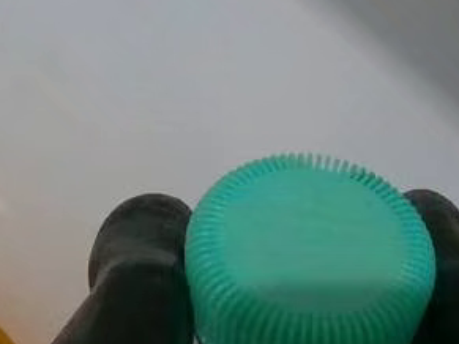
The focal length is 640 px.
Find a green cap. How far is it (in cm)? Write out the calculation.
Pixel: (311, 264)
Edges: (190, 286), (431, 286)
Size in the image = 431 - 190 = 241 px
True size ~ 2.8 cm
Depth = focal length * true size / size in the image = 640 * 2.8 / 241 = 7.4 cm
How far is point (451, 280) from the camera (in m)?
0.073
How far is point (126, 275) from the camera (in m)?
0.072
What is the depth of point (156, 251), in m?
0.079
